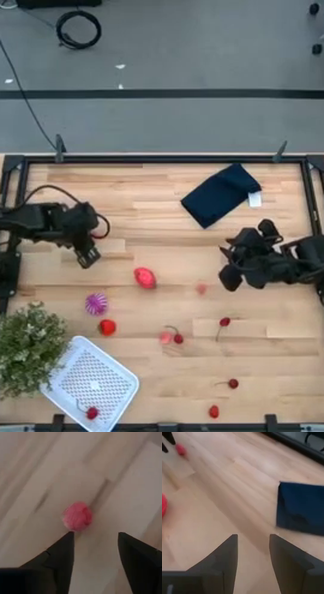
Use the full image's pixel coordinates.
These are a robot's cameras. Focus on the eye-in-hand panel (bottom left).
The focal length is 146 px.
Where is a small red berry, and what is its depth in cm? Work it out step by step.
Position in the image: (77, 516)
Endpoints: (67, 527), (88, 506)
Apparent size = sqrt((88 - 67)**2 + (527 - 506)**2) = 30 px
True size ~ 2.6 cm
Distance = focal length * true size / apparent size = 146 * 2.6 / 30 = 12.7 cm
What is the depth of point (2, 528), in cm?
13.6
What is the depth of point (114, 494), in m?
0.133
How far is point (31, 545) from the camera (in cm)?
13.4
